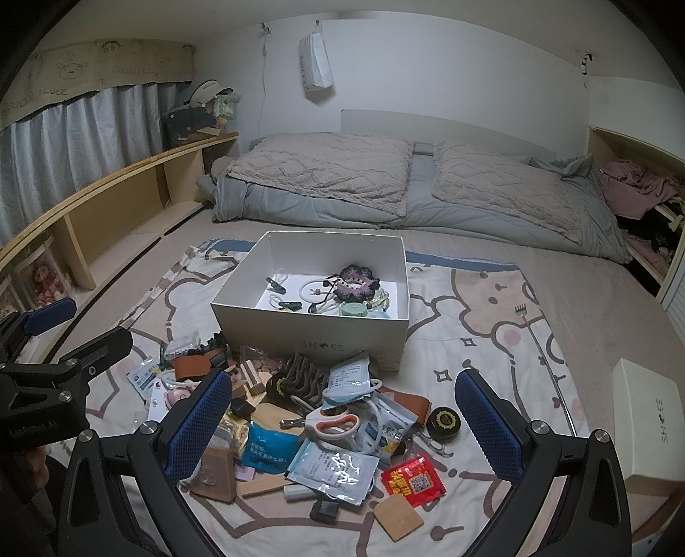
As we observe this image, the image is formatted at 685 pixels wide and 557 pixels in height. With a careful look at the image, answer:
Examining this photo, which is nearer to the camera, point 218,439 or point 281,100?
point 218,439

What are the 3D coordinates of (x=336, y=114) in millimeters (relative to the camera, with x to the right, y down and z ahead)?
(-40, -869, 1065)

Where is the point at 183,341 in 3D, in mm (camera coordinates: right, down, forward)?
(-302, 88, 423)

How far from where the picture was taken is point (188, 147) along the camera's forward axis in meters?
0.822

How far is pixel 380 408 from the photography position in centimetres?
30.2

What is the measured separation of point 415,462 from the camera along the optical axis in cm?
27.6

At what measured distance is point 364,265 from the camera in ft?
1.978

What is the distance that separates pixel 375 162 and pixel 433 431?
3.070ft

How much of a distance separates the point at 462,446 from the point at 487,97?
139.9cm

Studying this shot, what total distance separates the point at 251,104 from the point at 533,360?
1.543 meters

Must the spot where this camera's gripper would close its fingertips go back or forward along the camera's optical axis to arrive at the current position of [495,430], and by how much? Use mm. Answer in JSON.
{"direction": "back", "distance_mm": 60}

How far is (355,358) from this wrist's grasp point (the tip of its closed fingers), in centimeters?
27.4

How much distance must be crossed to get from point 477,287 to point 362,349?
37.4cm

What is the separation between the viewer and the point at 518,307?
528 millimetres

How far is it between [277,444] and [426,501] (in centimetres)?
20.0

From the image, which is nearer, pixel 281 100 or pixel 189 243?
pixel 189 243

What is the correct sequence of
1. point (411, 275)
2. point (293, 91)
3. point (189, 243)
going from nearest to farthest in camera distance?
point (411, 275) < point (189, 243) < point (293, 91)

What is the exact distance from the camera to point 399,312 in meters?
0.505

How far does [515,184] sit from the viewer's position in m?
0.822

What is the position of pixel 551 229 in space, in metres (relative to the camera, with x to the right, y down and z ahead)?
(0.809, -0.256, 0.777)

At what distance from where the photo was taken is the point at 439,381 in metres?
0.395

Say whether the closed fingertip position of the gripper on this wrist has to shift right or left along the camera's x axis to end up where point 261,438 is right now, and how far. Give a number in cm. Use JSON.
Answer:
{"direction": "left", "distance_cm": 10.4}

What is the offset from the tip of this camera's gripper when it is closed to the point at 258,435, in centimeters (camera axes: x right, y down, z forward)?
(-10.8, 13.9, 15.4)

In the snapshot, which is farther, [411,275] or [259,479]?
[411,275]

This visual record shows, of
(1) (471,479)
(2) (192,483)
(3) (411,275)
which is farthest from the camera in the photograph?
(3) (411,275)

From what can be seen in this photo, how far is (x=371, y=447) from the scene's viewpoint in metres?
0.285

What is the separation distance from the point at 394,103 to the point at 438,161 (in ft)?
1.226
